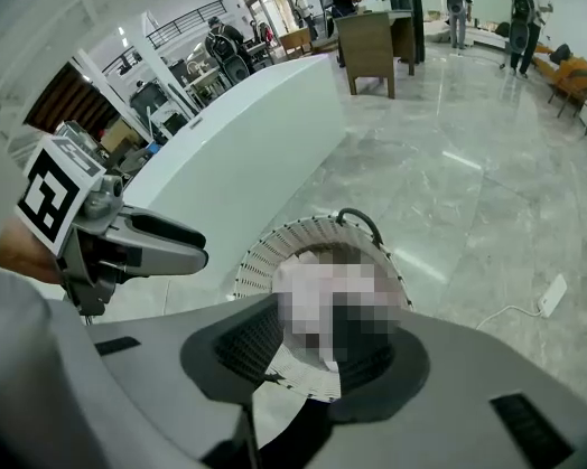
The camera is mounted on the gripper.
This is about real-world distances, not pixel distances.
point column 457, row 221 to point column 283, row 96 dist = 99.3 cm
camera proximity point column 333, row 122 vs point column 214, row 208 = point column 214, row 208
lens-to-point column 428, row 94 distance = 95.0 cm
camera depth of point column 449, row 149 = 71.3 cm
d(point column 187, row 187, point column 333, row 122) = 91.7 cm
point column 214, row 208 to point column 428, row 94 straight line = 193.7 cm
